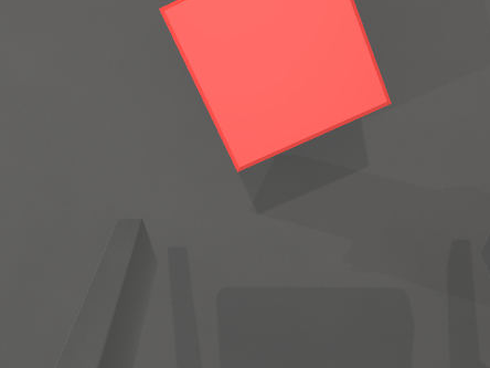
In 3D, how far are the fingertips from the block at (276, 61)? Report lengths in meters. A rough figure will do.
0.04 meters.
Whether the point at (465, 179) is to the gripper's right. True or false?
True.
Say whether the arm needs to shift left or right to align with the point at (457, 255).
Right.
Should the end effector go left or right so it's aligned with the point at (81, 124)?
Left.
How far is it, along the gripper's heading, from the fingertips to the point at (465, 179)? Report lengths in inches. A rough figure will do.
1 inch.
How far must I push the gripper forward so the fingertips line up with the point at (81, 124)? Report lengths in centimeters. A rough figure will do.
4 centimeters.
